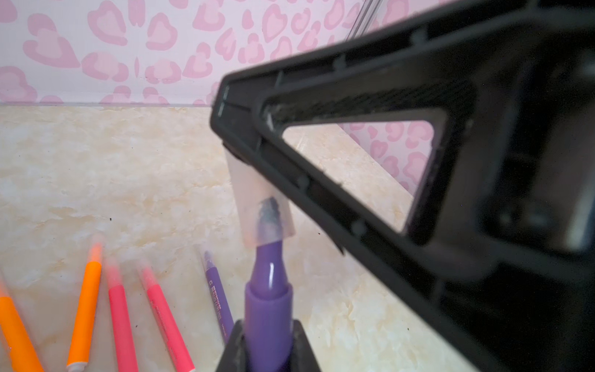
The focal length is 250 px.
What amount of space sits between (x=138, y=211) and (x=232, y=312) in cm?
18.5

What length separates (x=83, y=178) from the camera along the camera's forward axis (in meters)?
0.319

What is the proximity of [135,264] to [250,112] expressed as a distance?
0.988 feet

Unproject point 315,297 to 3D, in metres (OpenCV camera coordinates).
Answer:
(0.024, 0.152, 0.363)

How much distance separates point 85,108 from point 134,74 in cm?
11.5

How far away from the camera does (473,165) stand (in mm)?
52

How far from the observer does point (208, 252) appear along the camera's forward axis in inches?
12.83

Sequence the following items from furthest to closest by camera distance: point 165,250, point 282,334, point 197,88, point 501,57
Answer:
point 197,88 > point 165,250 > point 282,334 > point 501,57

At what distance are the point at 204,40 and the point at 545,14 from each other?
598 mm

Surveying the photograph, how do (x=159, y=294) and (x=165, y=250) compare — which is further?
(x=165, y=250)

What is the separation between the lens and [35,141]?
12.65 inches

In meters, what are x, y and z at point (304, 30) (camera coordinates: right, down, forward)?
(0.012, -0.384, 0.672)

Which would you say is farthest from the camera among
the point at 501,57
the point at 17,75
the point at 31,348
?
the point at 17,75

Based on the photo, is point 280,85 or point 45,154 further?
point 45,154

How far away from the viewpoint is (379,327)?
0.378 metres

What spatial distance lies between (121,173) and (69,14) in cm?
25.3

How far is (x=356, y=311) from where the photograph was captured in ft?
1.241

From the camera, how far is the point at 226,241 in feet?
1.173

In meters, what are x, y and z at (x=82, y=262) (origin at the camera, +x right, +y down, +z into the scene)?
(-0.245, 0.082, 0.251)

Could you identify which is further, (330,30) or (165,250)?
(330,30)

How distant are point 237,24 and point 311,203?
614 mm

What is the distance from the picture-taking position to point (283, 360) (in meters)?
0.070

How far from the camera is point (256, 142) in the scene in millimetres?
62
